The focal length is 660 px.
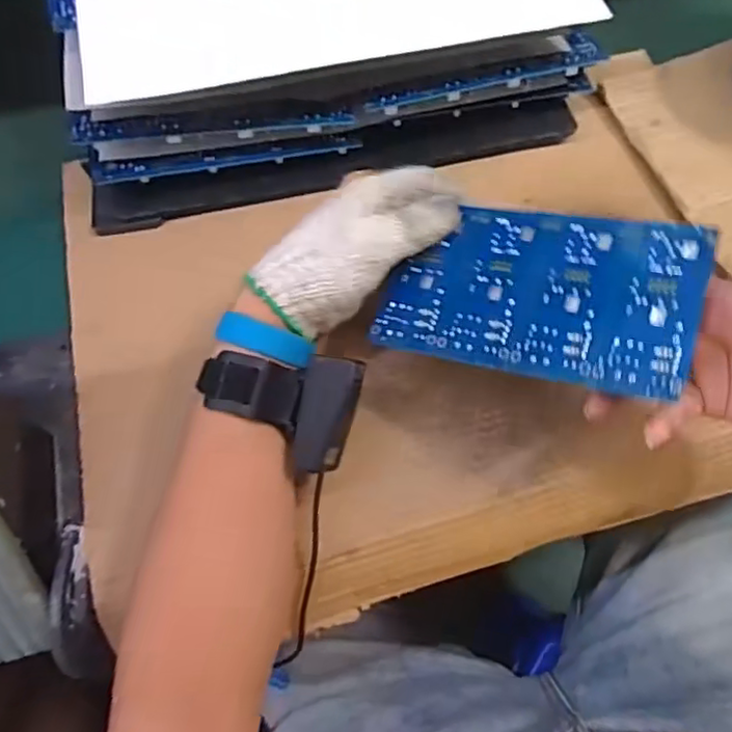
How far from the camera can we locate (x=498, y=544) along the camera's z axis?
43.9 cm

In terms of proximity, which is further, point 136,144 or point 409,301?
point 136,144

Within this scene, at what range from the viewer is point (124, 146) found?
1.689 ft

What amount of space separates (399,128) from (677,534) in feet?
1.42

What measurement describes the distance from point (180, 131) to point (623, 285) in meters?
0.34

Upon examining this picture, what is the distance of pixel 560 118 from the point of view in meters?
0.53

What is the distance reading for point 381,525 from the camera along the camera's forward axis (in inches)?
17.32

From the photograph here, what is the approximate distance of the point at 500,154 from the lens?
0.53 m

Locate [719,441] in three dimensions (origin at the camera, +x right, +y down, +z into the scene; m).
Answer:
(0.247, 0.053, 0.425)

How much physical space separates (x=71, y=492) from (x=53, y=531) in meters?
0.03

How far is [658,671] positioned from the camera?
508 millimetres

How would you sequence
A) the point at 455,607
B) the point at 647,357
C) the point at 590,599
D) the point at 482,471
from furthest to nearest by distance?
the point at 455,607, the point at 590,599, the point at 482,471, the point at 647,357

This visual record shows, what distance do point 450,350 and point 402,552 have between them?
5.63 inches

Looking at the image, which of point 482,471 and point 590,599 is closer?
point 482,471

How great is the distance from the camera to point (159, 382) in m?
0.51

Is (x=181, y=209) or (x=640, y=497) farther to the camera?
(x=181, y=209)

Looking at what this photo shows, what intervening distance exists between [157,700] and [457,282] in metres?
0.29

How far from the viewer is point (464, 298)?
0.40 meters

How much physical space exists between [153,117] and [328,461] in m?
0.28

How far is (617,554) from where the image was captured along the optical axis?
601mm

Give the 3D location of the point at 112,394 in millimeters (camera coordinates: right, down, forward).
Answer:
(-171, 19, 497)

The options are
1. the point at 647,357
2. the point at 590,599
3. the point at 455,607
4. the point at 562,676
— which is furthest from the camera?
the point at 455,607

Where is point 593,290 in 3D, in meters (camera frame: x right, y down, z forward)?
(0.130, -0.043, 0.357)
